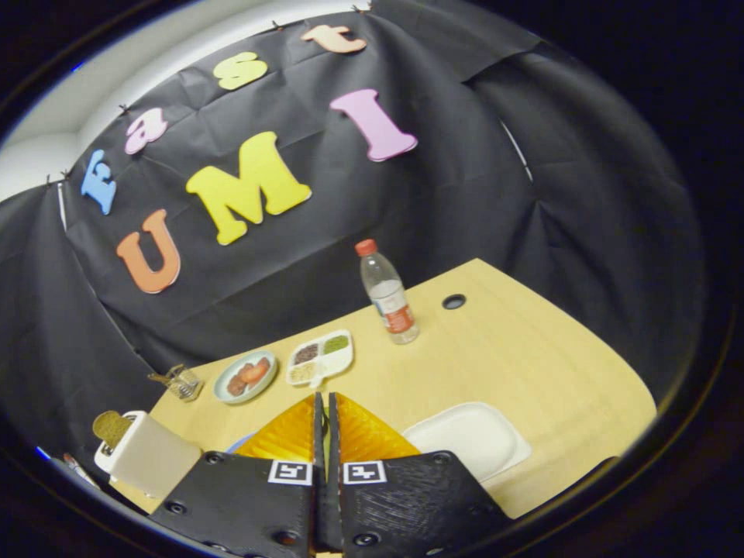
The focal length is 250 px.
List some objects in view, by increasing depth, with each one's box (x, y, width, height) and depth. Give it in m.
- white plastic tray: [403, 401, 129, 81]; 0.194 m
- clear plastic bottle: [355, 239, 63, 105]; 0.425 m
- white divided tray: [285, 329, 68, 59]; 0.496 m
- pink letter: [329, 88, 89, 74]; 0.635 m
- yellow letter: [186, 131, 125, 115]; 0.686 m
- orange letter: [117, 208, 64, 86]; 0.793 m

